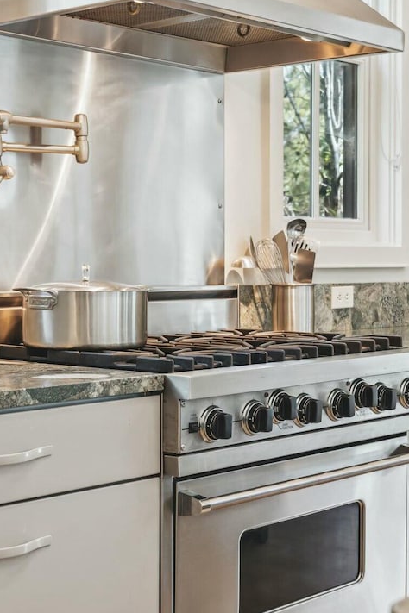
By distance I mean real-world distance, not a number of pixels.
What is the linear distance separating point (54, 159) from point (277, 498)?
1026 mm

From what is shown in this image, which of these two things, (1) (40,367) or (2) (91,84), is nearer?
(1) (40,367)

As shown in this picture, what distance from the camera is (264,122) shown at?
316 centimetres

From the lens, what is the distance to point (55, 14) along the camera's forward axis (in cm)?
221

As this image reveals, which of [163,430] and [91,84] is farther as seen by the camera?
[91,84]

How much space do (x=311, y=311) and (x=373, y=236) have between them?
28.3 inches

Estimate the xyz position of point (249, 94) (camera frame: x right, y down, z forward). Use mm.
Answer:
(139, -652, 3119)

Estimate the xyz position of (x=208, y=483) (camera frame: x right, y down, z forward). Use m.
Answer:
(0.01, 0.35, 2.04)

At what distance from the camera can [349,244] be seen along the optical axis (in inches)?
137

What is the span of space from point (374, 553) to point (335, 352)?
51 centimetres

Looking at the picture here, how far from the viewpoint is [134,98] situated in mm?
2766

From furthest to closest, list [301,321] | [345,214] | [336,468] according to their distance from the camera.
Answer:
[345,214] → [301,321] → [336,468]

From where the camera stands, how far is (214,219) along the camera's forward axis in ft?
9.84

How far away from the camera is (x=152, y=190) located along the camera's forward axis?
9.25 feet

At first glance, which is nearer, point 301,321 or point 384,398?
point 384,398

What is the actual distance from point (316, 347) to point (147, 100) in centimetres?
91

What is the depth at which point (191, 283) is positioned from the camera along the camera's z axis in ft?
9.61

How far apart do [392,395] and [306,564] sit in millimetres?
451

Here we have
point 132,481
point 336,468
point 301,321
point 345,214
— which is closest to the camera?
point 132,481

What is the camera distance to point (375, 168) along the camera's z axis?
12.0 feet

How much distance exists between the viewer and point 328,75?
3565 millimetres

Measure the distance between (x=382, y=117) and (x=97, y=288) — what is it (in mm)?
1791

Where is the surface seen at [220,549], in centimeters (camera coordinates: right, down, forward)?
(3, 50, 208)
